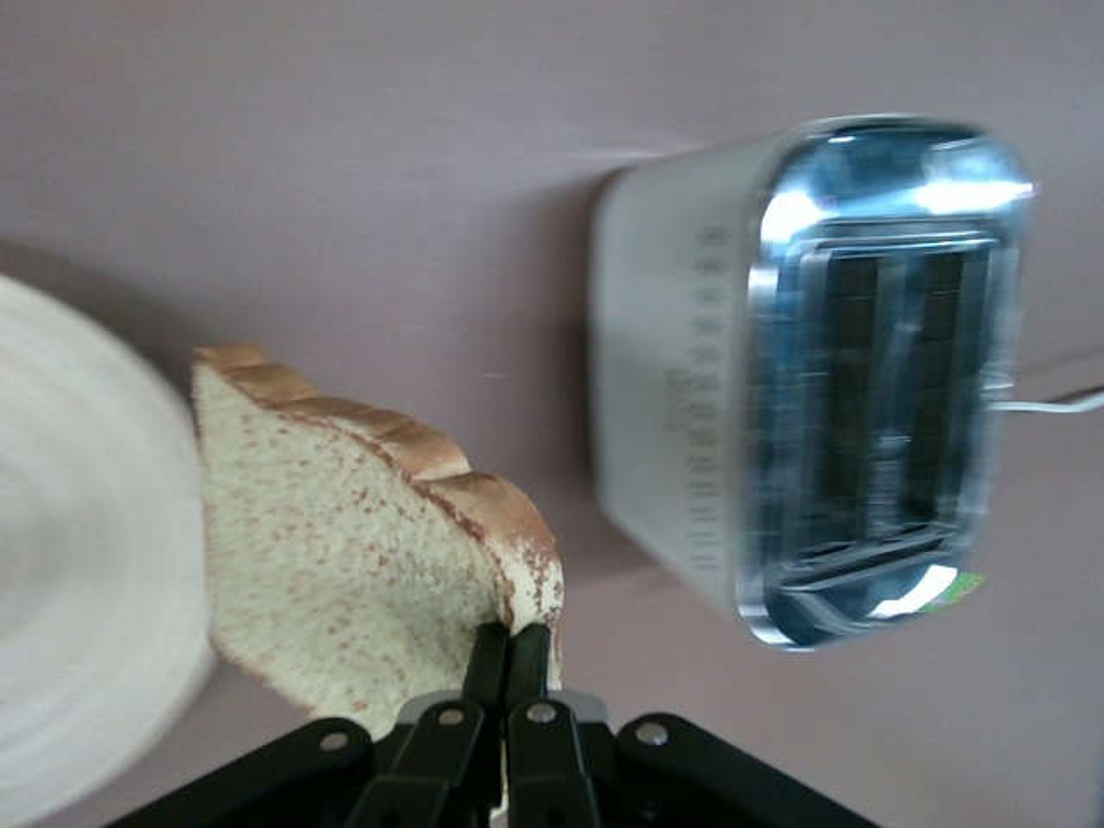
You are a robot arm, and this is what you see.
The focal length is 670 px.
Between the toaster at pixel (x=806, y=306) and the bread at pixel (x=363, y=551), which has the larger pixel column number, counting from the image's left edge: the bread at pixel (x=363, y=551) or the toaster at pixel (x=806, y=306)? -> The toaster.
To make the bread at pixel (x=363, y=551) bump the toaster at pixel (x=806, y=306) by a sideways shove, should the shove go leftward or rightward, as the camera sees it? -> Rightward.
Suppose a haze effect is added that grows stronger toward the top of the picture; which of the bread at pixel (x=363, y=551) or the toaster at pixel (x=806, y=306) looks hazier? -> The toaster.
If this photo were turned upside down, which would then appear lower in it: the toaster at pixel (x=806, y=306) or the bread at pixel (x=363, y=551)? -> The toaster.
